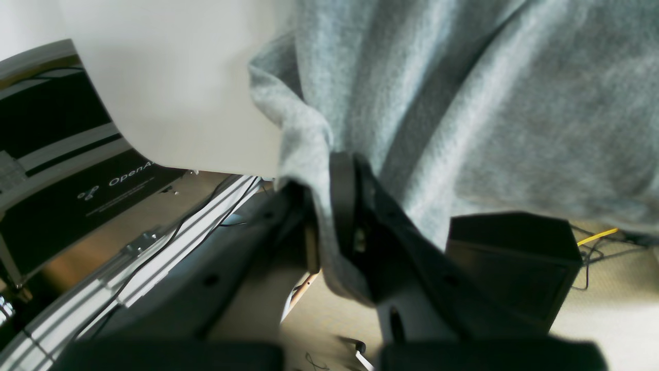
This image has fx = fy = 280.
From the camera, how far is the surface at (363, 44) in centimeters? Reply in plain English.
It's 12.7 cm away.

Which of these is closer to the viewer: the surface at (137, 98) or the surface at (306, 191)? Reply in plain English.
The surface at (306, 191) is nearer the lens.

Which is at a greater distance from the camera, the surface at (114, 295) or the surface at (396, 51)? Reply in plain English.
I think the surface at (114, 295).

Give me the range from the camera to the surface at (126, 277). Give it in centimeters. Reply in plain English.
46.1 cm from the camera.

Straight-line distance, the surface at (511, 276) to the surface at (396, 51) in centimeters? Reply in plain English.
approx 53.5 cm

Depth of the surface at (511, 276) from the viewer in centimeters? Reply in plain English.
The camera is 50.9 cm from the surface at (511, 276).

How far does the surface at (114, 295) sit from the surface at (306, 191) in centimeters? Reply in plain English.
Around 51.1 cm, point to point.

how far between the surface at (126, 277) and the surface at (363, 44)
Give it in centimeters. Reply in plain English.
Close to 53.5 cm.

